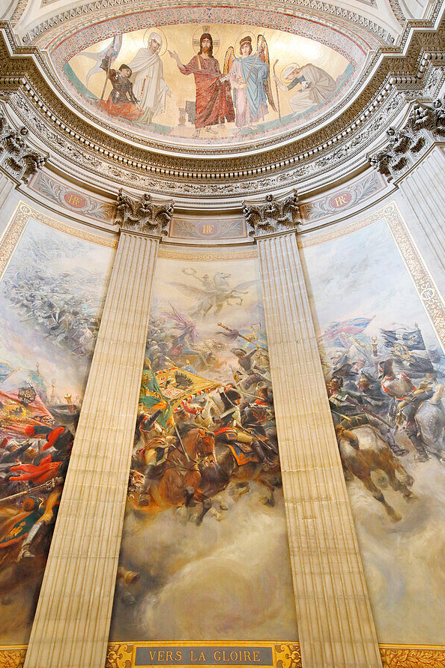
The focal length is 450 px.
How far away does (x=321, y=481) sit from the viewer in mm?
7171

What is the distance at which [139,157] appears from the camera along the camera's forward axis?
40.4 ft

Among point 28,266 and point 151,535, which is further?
point 28,266

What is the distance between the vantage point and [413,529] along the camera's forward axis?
6.45 m

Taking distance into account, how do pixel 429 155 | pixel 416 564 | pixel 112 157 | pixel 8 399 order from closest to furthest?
pixel 416 564 < pixel 8 399 < pixel 429 155 < pixel 112 157

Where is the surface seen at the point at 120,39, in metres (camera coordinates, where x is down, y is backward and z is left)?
(-8.58, -12.88, 2.99)

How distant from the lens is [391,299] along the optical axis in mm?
8611

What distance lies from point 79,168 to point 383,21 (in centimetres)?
840

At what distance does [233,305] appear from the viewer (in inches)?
397

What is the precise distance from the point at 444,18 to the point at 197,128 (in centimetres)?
693

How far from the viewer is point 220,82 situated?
13.9 meters

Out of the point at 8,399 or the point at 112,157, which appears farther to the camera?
the point at 112,157

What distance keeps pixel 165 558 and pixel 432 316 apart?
593 cm

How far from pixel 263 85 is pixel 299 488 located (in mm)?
11937

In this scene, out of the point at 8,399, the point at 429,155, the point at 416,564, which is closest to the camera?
the point at 416,564

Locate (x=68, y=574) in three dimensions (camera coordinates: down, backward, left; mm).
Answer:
(3394, -6309, 2177)

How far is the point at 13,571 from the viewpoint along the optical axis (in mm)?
6214

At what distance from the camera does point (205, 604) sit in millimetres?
6528

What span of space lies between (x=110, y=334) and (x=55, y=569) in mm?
4203

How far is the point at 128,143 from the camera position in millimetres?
12055

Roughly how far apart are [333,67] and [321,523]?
12.0 metres

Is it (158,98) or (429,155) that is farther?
(158,98)

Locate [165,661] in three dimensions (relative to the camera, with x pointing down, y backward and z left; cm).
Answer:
(445, -611, 77)
